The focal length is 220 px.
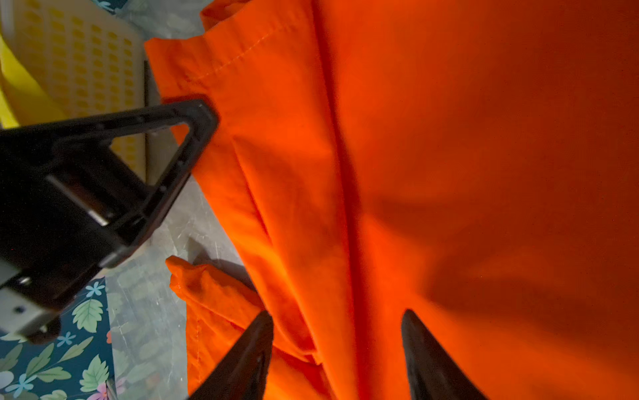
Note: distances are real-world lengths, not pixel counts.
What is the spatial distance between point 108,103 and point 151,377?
15.82 inches

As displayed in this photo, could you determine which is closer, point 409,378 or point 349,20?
point 409,378

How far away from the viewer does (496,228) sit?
95 mm

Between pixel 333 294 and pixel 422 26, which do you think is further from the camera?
pixel 333 294

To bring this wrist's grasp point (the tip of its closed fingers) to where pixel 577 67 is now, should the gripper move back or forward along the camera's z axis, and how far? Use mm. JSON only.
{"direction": "back", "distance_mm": 18}

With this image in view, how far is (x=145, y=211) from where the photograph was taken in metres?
0.123

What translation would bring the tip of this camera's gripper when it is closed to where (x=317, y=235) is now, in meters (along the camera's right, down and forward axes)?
(-0.008, -0.029, 0.024)

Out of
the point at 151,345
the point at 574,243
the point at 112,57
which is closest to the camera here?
the point at 574,243

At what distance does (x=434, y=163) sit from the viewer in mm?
103

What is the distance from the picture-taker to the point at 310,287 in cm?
11.8

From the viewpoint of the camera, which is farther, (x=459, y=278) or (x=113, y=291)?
(x=113, y=291)

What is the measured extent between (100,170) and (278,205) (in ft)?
0.317

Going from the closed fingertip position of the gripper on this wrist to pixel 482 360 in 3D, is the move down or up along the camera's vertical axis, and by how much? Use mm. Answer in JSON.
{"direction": "down", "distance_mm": 20}

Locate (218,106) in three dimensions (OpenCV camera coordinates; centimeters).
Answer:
(-6.4, -4.5, 12.2)

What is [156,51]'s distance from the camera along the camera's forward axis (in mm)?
121

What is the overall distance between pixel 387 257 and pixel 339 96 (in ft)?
0.275

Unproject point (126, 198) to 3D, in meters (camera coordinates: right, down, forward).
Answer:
(-0.115, 0.003, 0.123)

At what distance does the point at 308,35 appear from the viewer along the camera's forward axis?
111 mm

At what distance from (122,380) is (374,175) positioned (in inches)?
27.32

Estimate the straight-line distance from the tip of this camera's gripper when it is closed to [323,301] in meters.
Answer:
0.024

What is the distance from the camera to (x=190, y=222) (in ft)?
0.834

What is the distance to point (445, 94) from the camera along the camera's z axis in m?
0.097

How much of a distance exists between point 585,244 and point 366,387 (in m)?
0.123

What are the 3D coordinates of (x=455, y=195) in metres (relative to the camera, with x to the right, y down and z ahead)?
(0.055, 0.001, 0.101)

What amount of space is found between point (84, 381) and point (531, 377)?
88.9cm

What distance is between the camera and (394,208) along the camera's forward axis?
114 mm

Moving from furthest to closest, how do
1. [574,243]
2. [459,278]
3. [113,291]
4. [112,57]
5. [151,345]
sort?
[113,291]
[151,345]
[112,57]
[459,278]
[574,243]
